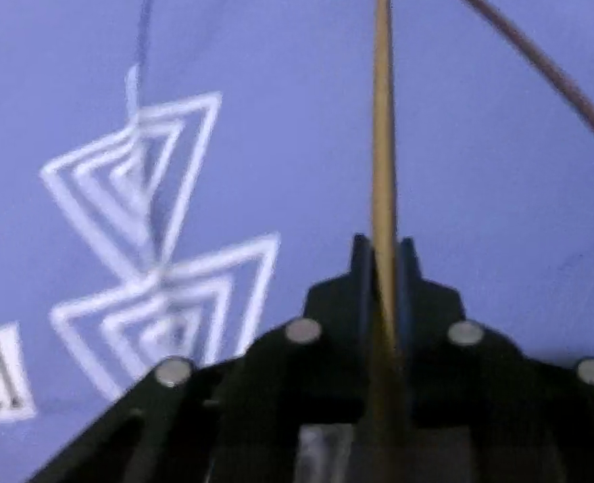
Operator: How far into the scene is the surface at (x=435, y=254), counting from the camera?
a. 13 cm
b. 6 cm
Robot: a
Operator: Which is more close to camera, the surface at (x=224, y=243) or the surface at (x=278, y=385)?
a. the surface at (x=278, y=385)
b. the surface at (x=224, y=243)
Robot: a
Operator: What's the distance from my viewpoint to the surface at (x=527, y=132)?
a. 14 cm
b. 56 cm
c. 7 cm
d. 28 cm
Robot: a
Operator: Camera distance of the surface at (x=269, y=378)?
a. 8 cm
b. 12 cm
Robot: a
